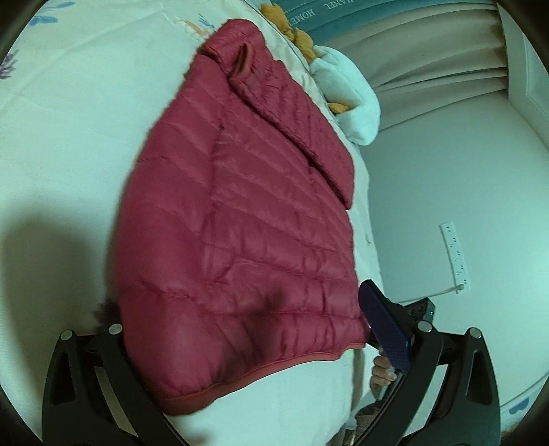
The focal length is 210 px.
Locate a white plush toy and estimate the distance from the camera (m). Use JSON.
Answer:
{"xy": [350, 89], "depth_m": 0.656}

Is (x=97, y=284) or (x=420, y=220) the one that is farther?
(x=420, y=220)

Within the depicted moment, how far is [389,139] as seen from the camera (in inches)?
53.87

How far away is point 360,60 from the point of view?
0.969 metres

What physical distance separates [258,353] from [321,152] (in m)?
0.302

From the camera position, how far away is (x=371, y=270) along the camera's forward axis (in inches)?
24.15

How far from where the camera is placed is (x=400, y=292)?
3.174 ft

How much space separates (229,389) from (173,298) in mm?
58

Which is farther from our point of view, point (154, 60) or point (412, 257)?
point (412, 257)

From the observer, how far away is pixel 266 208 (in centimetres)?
16.6

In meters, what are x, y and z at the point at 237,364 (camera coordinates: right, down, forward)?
(-0.018, 0.075, 0.092)

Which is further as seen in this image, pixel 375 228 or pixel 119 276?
pixel 375 228

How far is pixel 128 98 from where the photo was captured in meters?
0.104

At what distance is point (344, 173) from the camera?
0.426 metres

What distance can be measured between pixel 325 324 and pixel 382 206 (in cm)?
128.5

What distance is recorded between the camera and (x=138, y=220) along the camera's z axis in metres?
0.082

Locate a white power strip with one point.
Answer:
[455, 254]

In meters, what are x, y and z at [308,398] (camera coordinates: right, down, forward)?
(0.038, 0.183, 0.162)

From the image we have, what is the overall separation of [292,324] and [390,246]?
1.201 meters
